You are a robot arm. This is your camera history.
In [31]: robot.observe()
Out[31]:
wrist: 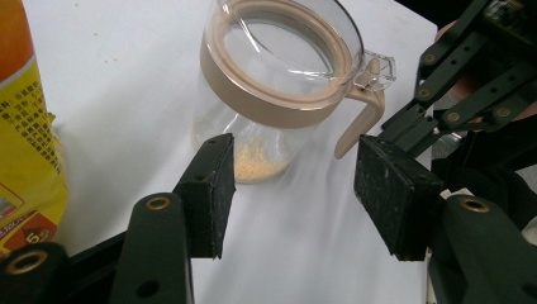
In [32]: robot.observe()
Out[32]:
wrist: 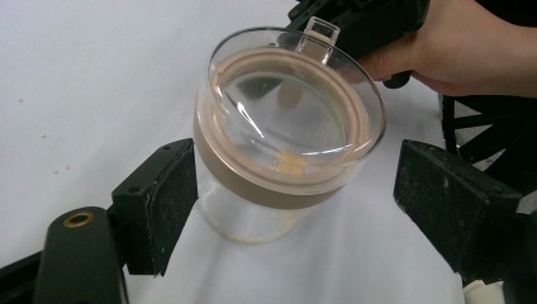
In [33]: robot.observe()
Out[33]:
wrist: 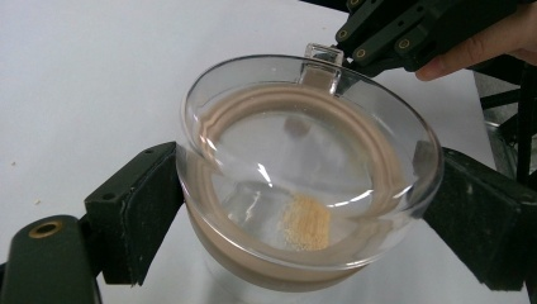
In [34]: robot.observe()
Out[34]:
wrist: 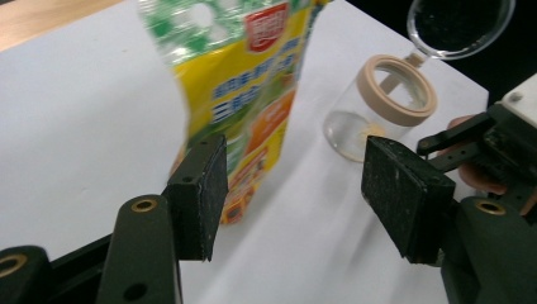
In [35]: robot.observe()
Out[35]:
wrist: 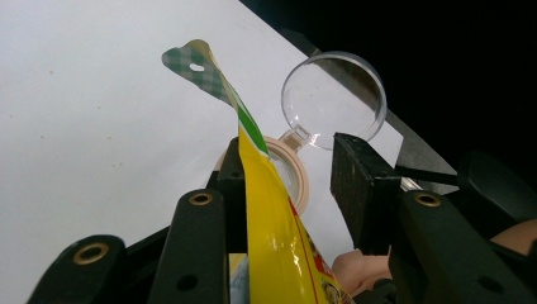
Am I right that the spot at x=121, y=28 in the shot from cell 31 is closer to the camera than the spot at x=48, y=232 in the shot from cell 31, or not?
No
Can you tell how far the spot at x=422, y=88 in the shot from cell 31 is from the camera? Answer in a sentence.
The camera is separated from the spot at x=422, y=88 in the shot from cell 31 by 16.1 centimeters.
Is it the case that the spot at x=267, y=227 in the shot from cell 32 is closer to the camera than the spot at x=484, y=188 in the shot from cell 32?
No
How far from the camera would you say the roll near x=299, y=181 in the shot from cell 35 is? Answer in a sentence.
The roll near x=299, y=181 in the shot from cell 35 lies at roughly 23.6 centimeters from the camera.
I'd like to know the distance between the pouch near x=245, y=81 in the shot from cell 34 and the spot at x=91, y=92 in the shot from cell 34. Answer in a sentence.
The actual distance between the pouch near x=245, y=81 in the shot from cell 34 and the spot at x=91, y=92 in the shot from cell 34 is close to 22.8 centimeters.
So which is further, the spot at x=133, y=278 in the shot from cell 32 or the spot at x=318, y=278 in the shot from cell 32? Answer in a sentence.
Looking at the spot at x=133, y=278 in the shot from cell 32 and the spot at x=318, y=278 in the shot from cell 32, the one further back is the spot at x=318, y=278 in the shot from cell 32.
